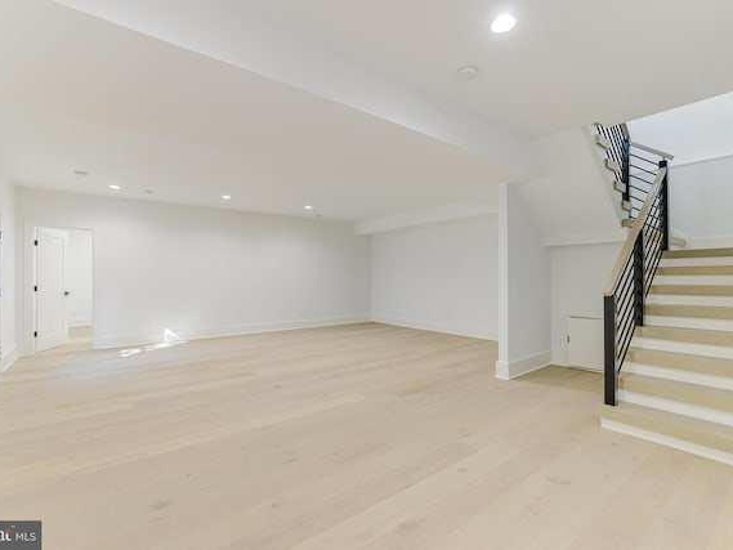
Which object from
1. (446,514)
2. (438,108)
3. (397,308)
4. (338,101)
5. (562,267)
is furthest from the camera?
(397,308)

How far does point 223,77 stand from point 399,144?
4.92 ft

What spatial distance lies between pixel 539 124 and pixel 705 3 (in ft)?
4.89

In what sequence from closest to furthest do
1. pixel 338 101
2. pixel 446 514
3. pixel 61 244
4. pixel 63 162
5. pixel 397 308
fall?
pixel 446 514
pixel 338 101
pixel 63 162
pixel 61 244
pixel 397 308

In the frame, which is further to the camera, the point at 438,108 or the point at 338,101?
the point at 438,108

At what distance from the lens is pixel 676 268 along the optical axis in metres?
3.92

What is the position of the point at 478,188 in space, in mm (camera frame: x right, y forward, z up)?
(1505, 4812, 1160)

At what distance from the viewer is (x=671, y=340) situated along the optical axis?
3152mm

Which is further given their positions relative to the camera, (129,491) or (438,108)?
(438,108)

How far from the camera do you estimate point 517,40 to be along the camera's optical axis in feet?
7.11

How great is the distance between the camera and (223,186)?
5.29 meters

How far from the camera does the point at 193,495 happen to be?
1977 millimetres

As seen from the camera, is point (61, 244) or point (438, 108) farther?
point (61, 244)

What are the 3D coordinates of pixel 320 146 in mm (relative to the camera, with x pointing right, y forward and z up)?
(-396, 3068, 1105)

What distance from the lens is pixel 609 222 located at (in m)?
4.37

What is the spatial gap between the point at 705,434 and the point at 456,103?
2977 millimetres

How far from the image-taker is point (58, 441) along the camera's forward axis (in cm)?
261

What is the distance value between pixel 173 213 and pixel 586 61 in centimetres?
659

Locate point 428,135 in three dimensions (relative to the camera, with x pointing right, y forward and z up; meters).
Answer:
(0.50, 2.87, 1.12)

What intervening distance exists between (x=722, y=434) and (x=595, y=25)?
2.71 metres

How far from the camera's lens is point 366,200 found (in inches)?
251

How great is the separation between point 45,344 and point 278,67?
6.50 meters

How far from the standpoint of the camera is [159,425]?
290 cm
